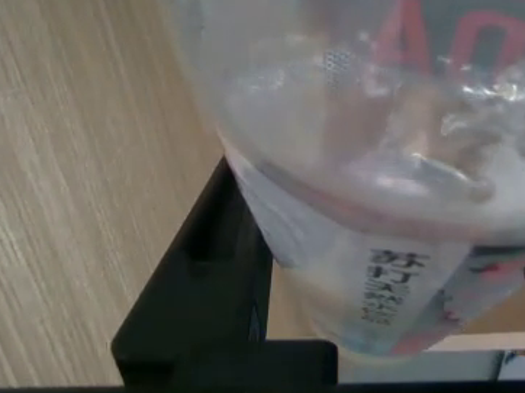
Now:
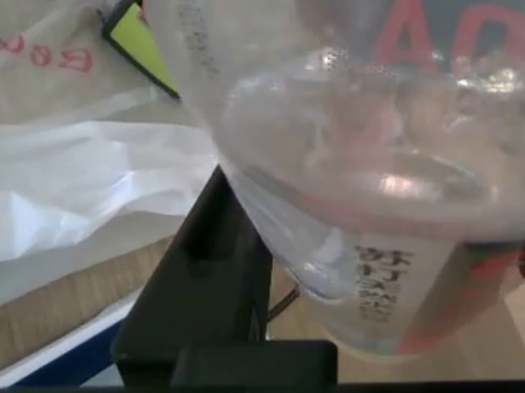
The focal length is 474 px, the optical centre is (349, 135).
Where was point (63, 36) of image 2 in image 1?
out of view
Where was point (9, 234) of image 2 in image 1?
out of view
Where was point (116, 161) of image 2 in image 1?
out of view
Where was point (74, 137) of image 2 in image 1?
out of view
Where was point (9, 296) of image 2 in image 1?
out of view
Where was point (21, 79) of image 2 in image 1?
out of view
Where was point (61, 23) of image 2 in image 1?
out of view
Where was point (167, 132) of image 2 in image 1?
out of view
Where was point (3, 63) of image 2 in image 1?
out of view
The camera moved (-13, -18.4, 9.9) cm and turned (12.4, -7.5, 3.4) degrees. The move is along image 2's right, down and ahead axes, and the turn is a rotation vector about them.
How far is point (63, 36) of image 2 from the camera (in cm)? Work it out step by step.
Same point in image 1: out of view, so can't triangulate
Depth by eye ≈ 24.5 cm
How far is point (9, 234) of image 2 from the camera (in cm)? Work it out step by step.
Same point in image 1: out of view, so can't triangulate
Depth by eye ≈ 14.6 cm
